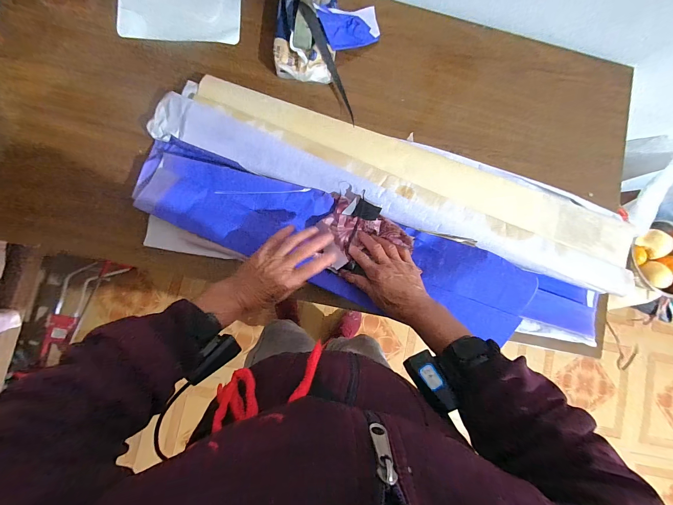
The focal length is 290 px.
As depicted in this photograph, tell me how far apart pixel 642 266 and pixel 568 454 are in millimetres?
944

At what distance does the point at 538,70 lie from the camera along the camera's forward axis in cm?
51.0

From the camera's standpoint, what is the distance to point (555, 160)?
51.9cm

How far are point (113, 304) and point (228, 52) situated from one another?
39.18 inches

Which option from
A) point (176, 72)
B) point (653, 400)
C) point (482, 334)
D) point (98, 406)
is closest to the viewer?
point (98, 406)

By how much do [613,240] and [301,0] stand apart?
63.6 cm

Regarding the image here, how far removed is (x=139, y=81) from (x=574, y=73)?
2.393ft

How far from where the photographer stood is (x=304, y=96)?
0.495 meters

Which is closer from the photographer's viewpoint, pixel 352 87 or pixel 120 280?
pixel 352 87

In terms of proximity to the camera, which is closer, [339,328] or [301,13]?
[301,13]

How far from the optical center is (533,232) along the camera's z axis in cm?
47.2

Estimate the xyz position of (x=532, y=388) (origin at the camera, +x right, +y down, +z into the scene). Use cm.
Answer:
(19.3, 13.4, 28.8)

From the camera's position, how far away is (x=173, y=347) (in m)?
0.302

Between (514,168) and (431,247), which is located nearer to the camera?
(431,247)

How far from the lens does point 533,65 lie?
511 millimetres

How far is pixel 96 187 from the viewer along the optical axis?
1.517 ft

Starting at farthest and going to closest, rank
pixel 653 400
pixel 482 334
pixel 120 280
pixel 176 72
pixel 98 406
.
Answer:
pixel 653 400
pixel 120 280
pixel 176 72
pixel 482 334
pixel 98 406

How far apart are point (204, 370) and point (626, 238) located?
0.682m

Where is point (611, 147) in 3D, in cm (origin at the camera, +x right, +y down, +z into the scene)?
(48.9, -18.5, 52.0)

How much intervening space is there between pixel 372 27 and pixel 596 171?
46.8 centimetres

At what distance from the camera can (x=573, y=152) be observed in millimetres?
515

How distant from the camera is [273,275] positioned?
38.8 cm

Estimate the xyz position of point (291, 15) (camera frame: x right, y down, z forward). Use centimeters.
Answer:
(-7.2, -37.4, 46.2)
